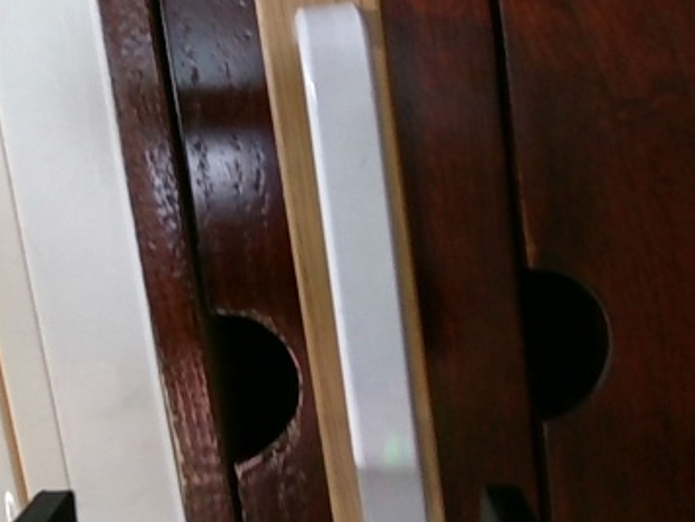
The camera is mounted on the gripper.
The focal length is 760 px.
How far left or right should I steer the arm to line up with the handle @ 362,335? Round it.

About 2 cm right.

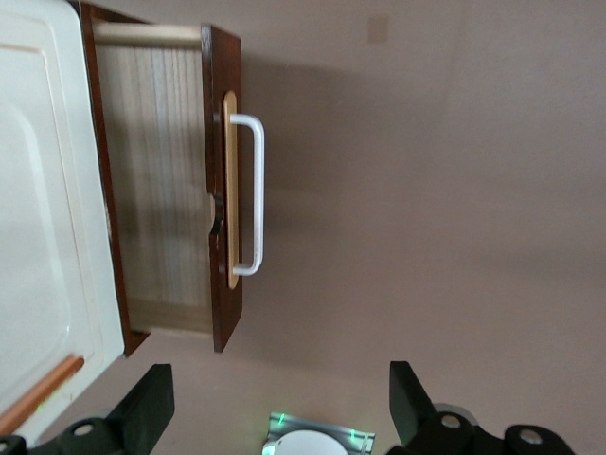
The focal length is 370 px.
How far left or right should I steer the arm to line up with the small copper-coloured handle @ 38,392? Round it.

About 20 cm left.

